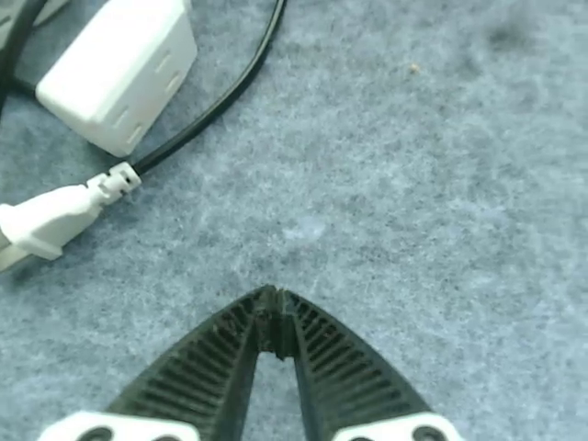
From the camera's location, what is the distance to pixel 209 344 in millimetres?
98

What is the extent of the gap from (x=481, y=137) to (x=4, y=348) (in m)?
0.17

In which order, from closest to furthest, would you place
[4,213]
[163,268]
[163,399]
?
[163,399], [4,213], [163,268]

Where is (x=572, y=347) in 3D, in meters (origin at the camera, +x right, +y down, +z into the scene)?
(0.088, 0.042, 0.136)

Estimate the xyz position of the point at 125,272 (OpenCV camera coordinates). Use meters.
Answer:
(-0.059, 0.017, 0.136)

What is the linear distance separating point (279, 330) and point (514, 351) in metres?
0.08

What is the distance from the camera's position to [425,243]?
0.14 meters

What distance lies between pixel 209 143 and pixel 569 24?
14.0cm

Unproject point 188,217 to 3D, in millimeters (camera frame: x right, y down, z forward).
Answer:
(-39, -1, 140)

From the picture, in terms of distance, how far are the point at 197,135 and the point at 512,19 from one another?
122mm

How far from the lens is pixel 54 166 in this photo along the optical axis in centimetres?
14.1

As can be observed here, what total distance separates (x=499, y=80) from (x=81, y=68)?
13.6 cm

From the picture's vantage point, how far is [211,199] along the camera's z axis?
0.461 feet

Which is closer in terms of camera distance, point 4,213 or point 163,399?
point 163,399

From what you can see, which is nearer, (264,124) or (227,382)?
(227,382)

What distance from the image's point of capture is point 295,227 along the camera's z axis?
140mm

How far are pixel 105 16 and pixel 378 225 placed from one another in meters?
0.10

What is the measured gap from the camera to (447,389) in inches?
5.26

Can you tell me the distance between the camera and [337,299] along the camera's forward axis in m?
0.14

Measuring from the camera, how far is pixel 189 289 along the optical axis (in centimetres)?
13.6

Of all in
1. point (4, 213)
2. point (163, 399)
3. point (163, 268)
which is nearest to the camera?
point (163, 399)

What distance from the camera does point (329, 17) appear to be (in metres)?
0.15

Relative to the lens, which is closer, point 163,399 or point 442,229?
point 163,399
